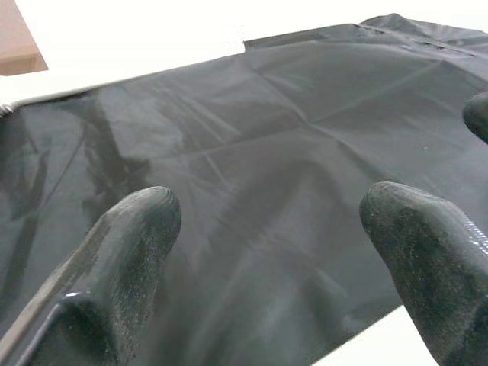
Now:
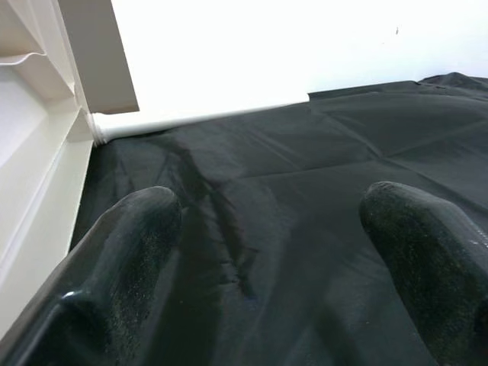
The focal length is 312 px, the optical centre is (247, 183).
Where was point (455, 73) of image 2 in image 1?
[394, 14]
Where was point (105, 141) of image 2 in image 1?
[10, 109]
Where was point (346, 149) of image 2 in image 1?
[275, 114]
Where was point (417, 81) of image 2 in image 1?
[357, 24]
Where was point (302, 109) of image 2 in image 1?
[234, 64]
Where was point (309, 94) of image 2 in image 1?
[245, 43]
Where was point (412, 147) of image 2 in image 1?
[338, 110]
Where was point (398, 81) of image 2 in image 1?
[338, 25]
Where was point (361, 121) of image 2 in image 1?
[292, 79]
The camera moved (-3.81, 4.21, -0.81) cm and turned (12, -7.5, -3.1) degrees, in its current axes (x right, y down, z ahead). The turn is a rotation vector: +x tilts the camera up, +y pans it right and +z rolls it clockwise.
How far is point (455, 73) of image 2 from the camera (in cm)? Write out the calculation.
Match in image 1: (394, 14)
Lens distortion: small
Without the rotation = (394, 14) rotated by (-12, 7.5, 3.1) degrees = (439, 91)
Shift in y = 91 - 73 = 18 px
Pixels from centre = 91 - 183 = -92 px
Depth = (focal length * move down - pixels from centre * move ahead) / shift = (312 * 4.21 - (-92) * (-0.81)) / 18 = (1313.52 - 74.52) / 18 = 1239 / 18 = 68.8 cm
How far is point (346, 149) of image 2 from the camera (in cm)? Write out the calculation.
Match in image 1: (275, 114)
Lens distortion: small
Without the rotation = (275, 114) rotated by (-12, 7.5, 3.1) degrees = (318, 182)
Shift in y = 182 - 149 = 33 px
Pixels from centre = 182 - 183 = -1 px
Depth = (focal length * move down - pixels from centre * move ahead) / shift = (312 * 4.21 - (-1) * (-0.81)) / 33 = (1313.52 - 0.81) / 33 = 1312.71 / 33 = 39.8 cm
